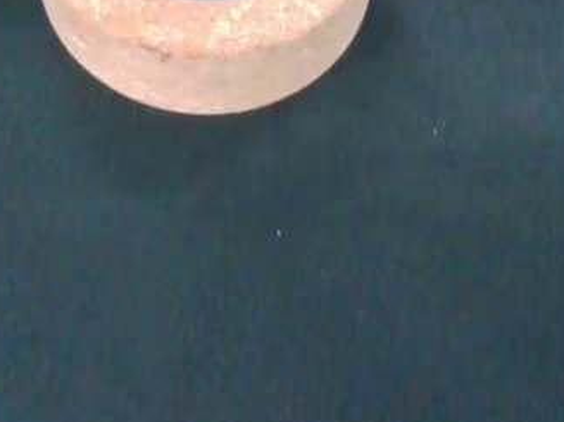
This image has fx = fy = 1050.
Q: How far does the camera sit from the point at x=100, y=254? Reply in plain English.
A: From where the picture was taken, the point at x=100, y=254 is about 23 centimetres away.
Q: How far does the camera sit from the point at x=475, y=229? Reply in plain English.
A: From where the picture was taken, the point at x=475, y=229 is about 23 centimetres away.
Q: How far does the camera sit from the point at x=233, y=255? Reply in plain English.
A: From where the picture was taken, the point at x=233, y=255 is about 23 centimetres away.
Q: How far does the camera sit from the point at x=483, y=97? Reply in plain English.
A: From where the picture was taken, the point at x=483, y=97 is about 24 centimetres away.
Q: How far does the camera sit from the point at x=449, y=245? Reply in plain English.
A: From where the picture was taken, the point at x=449, y=245 is about 23 centimetres away.
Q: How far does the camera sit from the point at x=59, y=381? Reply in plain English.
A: From where the picture was taken, the point at x=59, y=381 is about 22 centimetres away.
